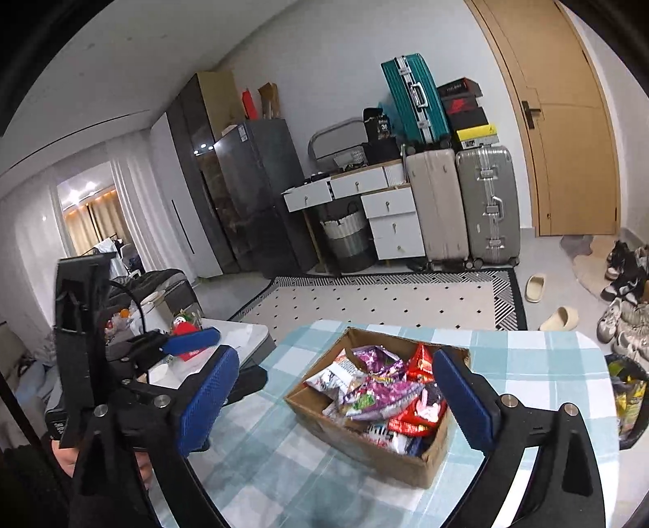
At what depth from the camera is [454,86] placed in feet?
4.21

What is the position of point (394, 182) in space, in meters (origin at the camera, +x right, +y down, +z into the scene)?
(0.485, -0.576, 1.656)

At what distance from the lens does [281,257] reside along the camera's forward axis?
245.0 cm

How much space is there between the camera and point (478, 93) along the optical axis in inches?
48.72

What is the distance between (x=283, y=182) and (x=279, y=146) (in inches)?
14.79

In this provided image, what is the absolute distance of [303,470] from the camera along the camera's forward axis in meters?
0.28

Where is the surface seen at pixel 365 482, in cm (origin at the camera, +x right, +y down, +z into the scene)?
(5.1, 29.1, 23.9)

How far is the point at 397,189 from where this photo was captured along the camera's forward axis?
1.67 meters

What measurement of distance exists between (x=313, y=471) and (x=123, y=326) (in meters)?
1.38

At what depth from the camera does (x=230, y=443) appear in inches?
14.74

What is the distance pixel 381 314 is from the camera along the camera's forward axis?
60.37 inches

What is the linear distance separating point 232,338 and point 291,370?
491mm

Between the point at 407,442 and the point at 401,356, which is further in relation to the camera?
the point at 401,356

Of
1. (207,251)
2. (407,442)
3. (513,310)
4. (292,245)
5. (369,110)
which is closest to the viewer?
(407,442)

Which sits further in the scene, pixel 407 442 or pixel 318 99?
pixel 318 99

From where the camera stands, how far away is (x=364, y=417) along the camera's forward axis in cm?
24.3

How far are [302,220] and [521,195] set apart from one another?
79.31 inches

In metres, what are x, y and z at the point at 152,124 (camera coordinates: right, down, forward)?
(-2.539, -2.102, 2.618)

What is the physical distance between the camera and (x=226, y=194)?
8.211 feet

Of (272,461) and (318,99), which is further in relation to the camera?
(318,99)

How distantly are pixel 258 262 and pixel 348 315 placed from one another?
4.629 feet

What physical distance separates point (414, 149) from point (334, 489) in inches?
70.86

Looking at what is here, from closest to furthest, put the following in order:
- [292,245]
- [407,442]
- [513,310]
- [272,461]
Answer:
[407,442] → [272,461] → [513,310] → [292,245]
